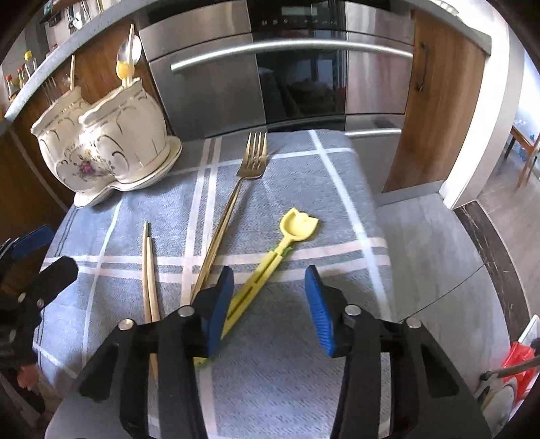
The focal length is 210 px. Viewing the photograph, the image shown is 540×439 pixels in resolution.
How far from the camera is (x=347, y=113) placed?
420mm

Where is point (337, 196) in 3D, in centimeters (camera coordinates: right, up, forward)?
(5.9, 2.1, 16.6)

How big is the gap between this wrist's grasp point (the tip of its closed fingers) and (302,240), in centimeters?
3.7

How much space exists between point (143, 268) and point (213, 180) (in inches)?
4.25

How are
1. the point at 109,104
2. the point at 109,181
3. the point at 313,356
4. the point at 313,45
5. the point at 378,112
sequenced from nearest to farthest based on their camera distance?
1. the point at 313,356
2. the point at 109,104
3. the point at 109,181
4. the point at 313,45
5. the point at 378,112

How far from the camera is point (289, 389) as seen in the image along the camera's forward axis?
0.088m

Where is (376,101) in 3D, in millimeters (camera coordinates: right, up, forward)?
(263, 289, 391)

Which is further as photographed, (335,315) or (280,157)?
(280,157)

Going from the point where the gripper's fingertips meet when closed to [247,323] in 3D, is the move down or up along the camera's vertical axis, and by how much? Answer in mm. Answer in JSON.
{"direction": "down", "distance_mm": 26}

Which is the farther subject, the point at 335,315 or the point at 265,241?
the point at 265,241

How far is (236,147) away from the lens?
9.04 inches

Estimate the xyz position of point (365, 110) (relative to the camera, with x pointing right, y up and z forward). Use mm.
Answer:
(237, 269, 411)

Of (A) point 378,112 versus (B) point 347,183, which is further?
(A) point 378,112

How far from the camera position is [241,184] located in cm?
18.1

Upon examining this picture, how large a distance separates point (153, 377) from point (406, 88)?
668 mm

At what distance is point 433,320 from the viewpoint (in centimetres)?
46.0

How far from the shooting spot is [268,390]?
8.9cm

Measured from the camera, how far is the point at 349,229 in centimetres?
14.5

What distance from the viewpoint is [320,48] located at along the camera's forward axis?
10.20 inches

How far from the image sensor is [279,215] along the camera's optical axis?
0.163 meters

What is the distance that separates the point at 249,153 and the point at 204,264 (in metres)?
0.129

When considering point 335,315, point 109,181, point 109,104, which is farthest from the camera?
point 109,181

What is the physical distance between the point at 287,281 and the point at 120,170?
0.190 metres

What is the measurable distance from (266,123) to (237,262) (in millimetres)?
361

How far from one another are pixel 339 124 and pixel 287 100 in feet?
0.469

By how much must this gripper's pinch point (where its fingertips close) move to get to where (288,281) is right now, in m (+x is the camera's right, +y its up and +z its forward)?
(0.012, -0.002, 0.000)

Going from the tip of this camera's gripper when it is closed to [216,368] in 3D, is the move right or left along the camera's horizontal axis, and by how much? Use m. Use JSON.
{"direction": "left", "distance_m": 0.032}
